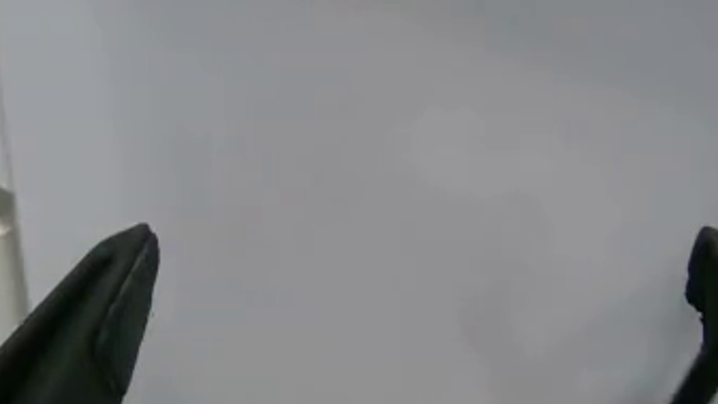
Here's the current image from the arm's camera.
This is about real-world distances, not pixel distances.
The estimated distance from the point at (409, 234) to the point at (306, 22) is 8.6 cm.
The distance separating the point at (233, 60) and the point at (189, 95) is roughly 3.1 cm.
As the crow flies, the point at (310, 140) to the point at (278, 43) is 3.8 cm.
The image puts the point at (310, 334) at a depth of 31.3 cm.
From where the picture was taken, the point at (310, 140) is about 27.7 cm away.
